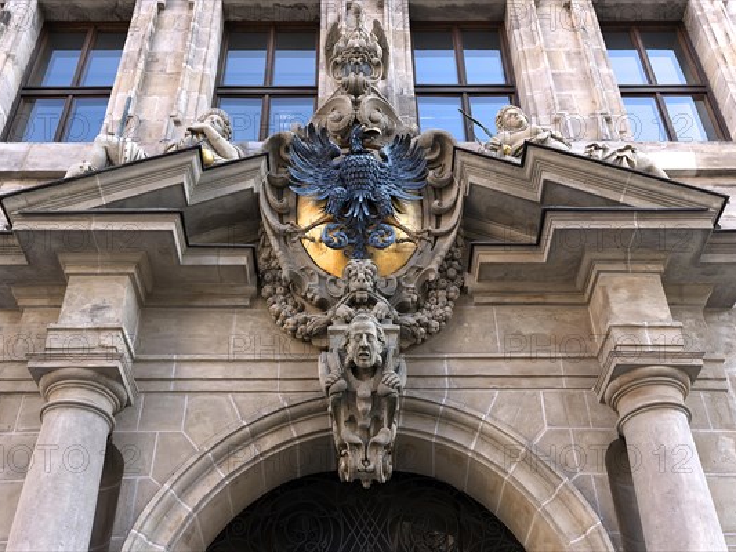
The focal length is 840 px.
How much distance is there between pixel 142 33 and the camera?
31.9 feet

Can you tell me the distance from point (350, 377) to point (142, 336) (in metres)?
1.88

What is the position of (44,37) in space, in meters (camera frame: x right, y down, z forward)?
(-4.00, -2.95, 10.38)

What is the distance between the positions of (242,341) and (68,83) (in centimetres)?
484

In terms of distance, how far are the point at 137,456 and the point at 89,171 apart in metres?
2.33

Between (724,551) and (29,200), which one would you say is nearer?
(724,551)

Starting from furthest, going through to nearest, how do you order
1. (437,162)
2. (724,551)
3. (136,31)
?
(136,31), (437,162), (724,551)

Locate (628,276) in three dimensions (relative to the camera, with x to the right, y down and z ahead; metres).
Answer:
(2.01, 0.01, 6.50)

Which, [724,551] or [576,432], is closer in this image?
[724,551]

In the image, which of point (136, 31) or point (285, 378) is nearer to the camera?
point (285, 378)

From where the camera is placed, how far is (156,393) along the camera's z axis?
21.2 feet

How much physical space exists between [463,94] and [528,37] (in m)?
1.07

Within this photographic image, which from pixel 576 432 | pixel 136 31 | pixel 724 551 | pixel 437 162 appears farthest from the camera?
pixel 136 31

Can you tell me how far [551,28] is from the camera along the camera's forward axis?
9.96 metres

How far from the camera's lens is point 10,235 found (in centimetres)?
660

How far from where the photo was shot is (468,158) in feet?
22.8

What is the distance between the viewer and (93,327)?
608 cm

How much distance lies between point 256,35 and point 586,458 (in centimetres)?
688

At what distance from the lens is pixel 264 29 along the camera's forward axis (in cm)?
1056

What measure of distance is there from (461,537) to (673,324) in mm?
2322

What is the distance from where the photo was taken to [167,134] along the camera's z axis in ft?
28.2

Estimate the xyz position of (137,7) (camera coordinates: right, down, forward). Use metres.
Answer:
(-2.77, -3.23, 10.11)

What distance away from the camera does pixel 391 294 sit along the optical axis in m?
6.59
